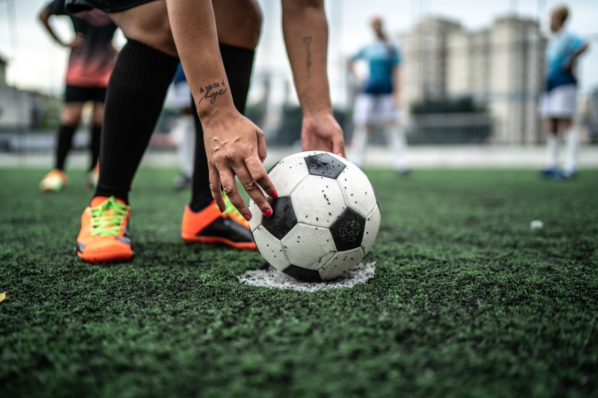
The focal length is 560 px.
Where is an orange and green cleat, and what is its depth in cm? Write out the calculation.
Location: (217, 227)
Endpoints: (183, 220), (250, 233)
Span in the image = √((250 - 183)² + (233 - 220)²) = 68 px
Physical span ≈ 15.0 cm
Depth = focal length · physical span / span in the image = 560 · 15.0 / 68 = 123.5 cm
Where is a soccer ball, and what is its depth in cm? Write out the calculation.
Location: (316, 216)
Endpoints: (293, 276), (340, 157)
Span in the image = √((340 - 293)² + (276 - 157)²) = 128 px
Physical span ≈ 21.5 cm
Depth = focal length · physical span / span in the image = 560 · 21.5 / 128 = 94.1 cm
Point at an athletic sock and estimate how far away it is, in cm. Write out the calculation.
Location: (239, 93)
Endpoints: (191, 209), (242, 48)
Span in the image = √((242 - 191)² + (209 - 48)²) = 169 px
Physical span ≈ 35.7 cm
Depth = focal length · physical span / span in the image = 560 · 35.7 / 169 = 118.3 cm
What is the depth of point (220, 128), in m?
0.880
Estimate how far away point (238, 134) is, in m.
0.868
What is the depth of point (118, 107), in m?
1.107
